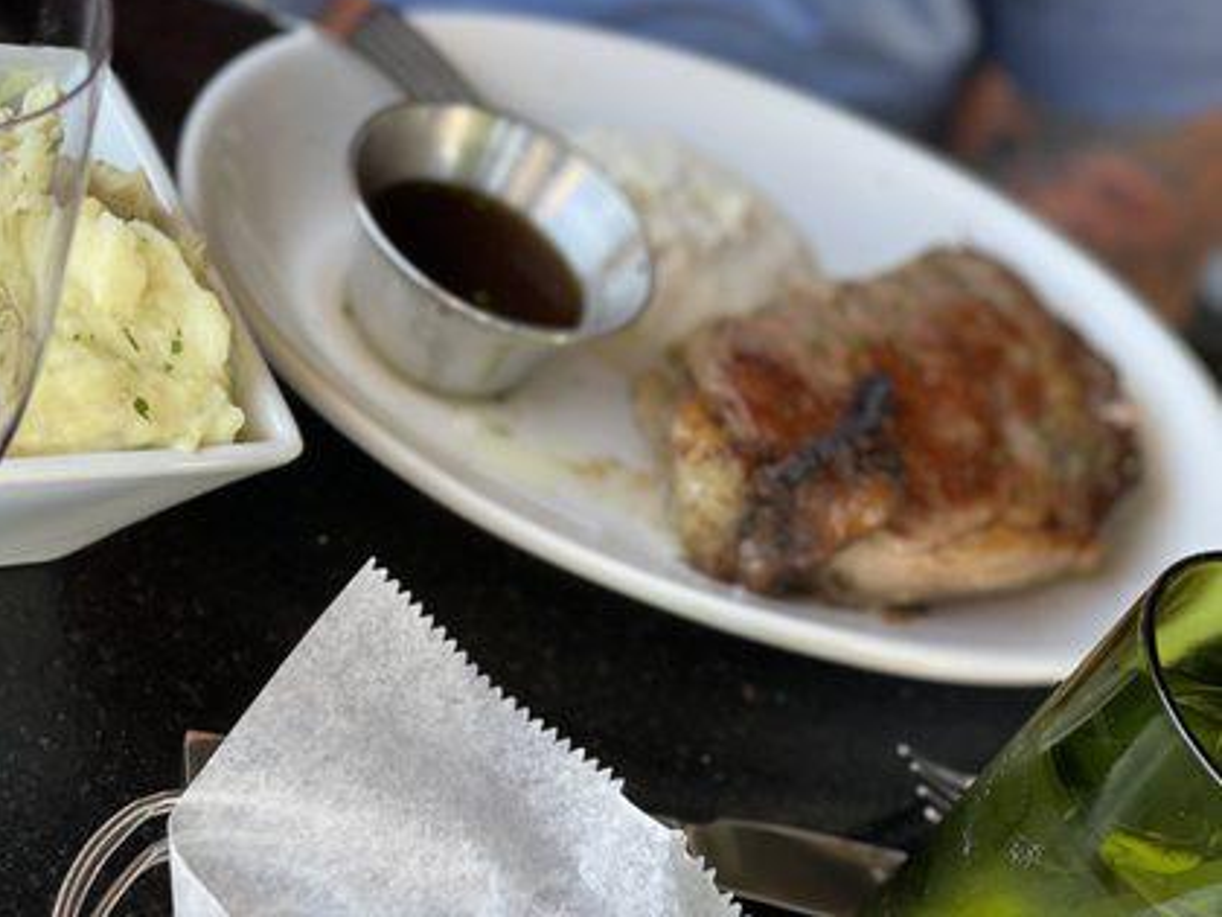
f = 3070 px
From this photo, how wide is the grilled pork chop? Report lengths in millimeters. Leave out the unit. 115
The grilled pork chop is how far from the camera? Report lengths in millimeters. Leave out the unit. 767
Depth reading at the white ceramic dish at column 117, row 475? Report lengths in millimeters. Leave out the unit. 625
